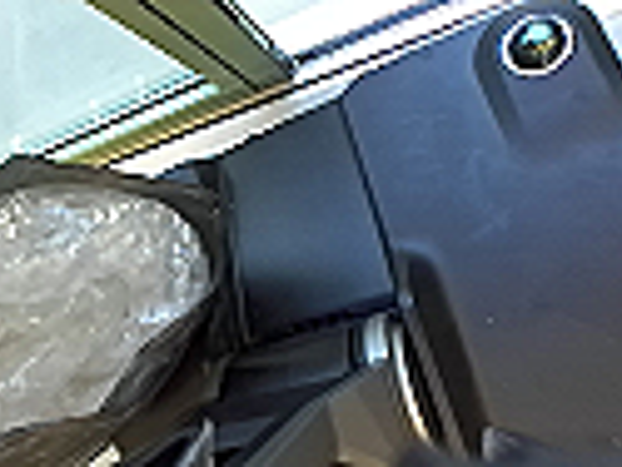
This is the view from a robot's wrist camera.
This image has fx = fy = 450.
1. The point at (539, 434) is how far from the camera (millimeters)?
356 millimeters.
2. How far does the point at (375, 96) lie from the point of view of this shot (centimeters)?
The point at (375, 96) sits about 44.9 centimeters away.
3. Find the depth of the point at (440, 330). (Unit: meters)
Somewhere near 0.385 meters.
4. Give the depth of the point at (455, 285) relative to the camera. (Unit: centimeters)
That's 38.9 centimeters.
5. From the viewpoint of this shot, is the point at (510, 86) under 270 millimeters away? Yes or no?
No
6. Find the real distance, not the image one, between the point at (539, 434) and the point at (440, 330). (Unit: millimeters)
About 105 millimeters apart.
